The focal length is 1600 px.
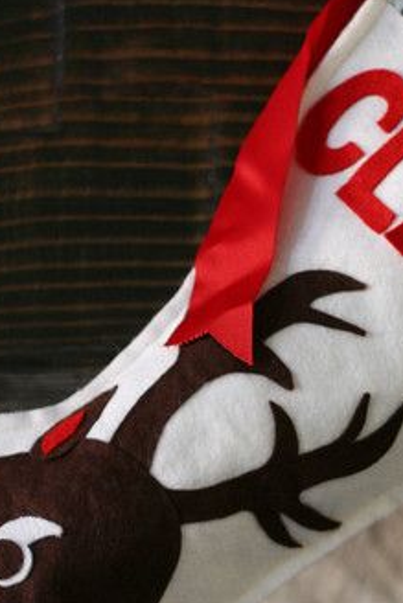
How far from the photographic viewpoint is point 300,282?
2.33ft

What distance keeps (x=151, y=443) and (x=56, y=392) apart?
0.16 meters

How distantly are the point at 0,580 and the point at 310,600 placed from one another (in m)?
0.33

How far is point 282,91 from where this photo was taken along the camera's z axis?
738 millimetres

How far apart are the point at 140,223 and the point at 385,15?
15 centimetres

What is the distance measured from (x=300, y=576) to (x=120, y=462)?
310 mm

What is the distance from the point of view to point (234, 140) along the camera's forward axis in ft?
2.54

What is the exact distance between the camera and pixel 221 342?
0.70 metres

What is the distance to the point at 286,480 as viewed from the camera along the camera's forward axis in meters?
0.70

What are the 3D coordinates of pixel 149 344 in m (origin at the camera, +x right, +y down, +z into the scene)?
(-0.02, 0.02, 0.73)

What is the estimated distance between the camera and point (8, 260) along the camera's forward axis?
30.4 inches

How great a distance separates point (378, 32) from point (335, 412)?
18 cm

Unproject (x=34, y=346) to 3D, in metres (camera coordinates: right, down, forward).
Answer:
(-0.08, 0.02, 0.76)

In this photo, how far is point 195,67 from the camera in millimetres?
785

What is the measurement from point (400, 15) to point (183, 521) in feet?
0.83

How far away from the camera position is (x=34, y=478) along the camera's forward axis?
0.72m

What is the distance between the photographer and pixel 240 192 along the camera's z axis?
725 millimetres

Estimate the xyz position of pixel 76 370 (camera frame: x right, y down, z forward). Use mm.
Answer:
(-61, 34, 780)
